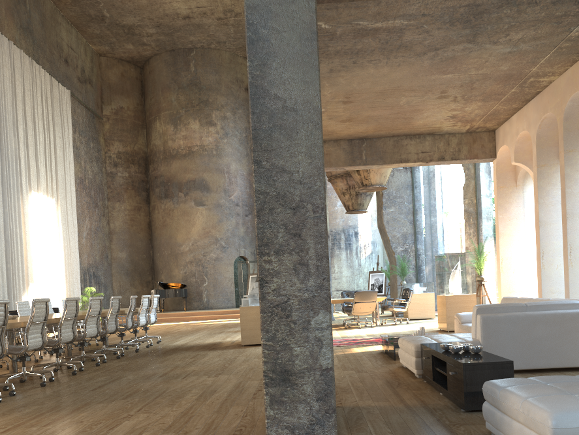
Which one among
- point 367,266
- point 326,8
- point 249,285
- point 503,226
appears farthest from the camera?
point 249,285

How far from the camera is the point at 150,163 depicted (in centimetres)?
2662

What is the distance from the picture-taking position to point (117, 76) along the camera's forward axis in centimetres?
2652

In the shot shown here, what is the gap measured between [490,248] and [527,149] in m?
15.5

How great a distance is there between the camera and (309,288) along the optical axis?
354 centimetres

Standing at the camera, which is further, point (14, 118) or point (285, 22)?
point (14, 118)

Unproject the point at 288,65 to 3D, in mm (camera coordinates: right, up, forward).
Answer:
(-8, 922, 3719)

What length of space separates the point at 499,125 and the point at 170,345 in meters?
7.58

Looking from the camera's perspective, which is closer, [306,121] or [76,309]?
[306,121]

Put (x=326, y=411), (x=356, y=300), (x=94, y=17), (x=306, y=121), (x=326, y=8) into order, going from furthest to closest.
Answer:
(x=94, y=17), (x=356, y=300), (x=326, y=8), (x=306, y=121), (x=326, y=411)

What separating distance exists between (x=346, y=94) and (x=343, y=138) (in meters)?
2.54

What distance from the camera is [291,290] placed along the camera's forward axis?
11.6ft

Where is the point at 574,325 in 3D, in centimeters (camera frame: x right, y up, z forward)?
(289, -109, 573)

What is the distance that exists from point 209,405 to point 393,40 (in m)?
4.76

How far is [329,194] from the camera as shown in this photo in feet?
81.9

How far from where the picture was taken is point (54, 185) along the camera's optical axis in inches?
777

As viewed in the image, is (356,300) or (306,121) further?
(356,300)

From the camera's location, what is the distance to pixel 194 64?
25.8m

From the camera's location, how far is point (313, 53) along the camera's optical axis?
372 cm

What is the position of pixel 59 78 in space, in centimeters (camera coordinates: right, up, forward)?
(-824, 492, 2155)

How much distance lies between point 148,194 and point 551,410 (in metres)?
25.7

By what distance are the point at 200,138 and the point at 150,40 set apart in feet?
14.1

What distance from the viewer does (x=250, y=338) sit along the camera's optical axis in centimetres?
1018
